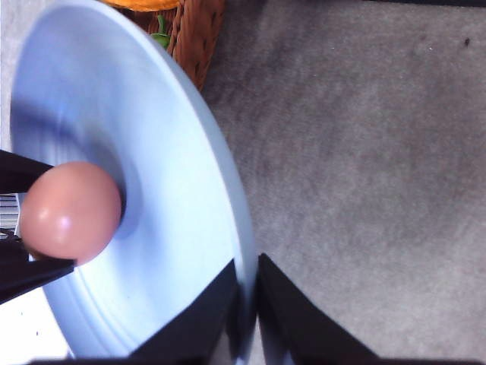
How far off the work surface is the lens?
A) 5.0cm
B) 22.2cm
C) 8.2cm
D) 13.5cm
B
